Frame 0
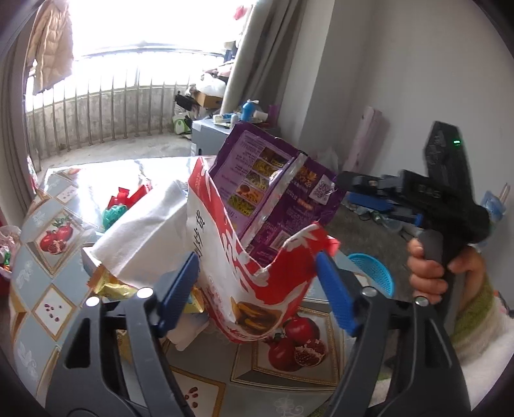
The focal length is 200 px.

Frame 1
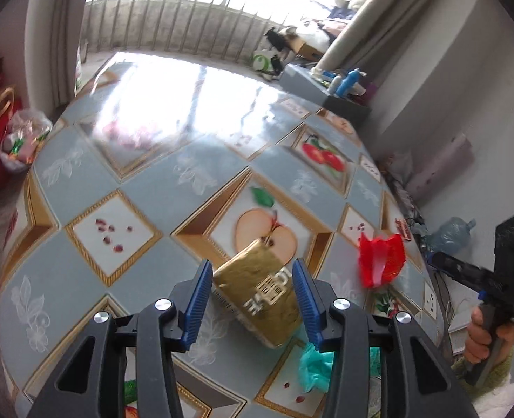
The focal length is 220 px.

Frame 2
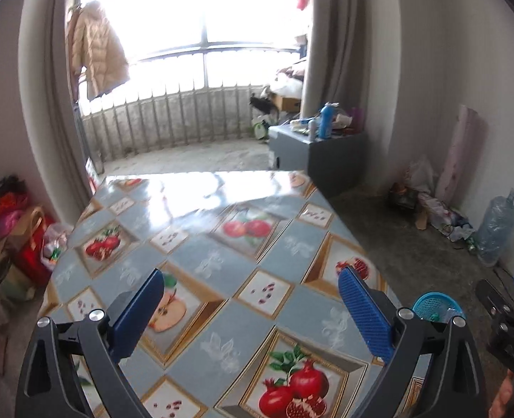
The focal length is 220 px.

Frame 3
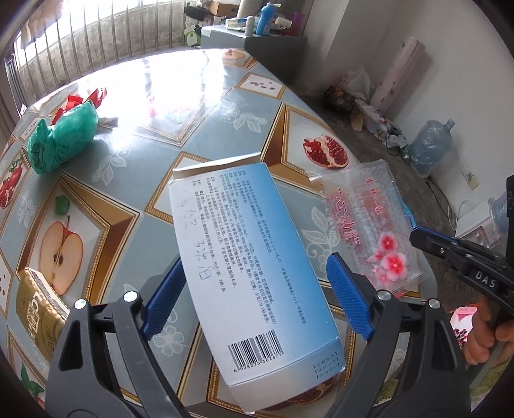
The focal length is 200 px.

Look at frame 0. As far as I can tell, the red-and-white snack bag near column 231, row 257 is 11.3 cm from the camera.
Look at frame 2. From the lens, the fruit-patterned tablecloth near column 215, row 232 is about 40.3 cm away.
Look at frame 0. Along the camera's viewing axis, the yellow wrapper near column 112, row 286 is 12.9 cm out.
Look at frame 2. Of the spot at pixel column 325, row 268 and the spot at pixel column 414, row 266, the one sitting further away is the spot at pixel column 414, row 266.
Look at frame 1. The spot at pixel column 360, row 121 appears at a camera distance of 129.4 cm.
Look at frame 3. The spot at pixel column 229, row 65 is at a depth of 28.8 cm.
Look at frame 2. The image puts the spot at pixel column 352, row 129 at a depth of 122.0 cm.
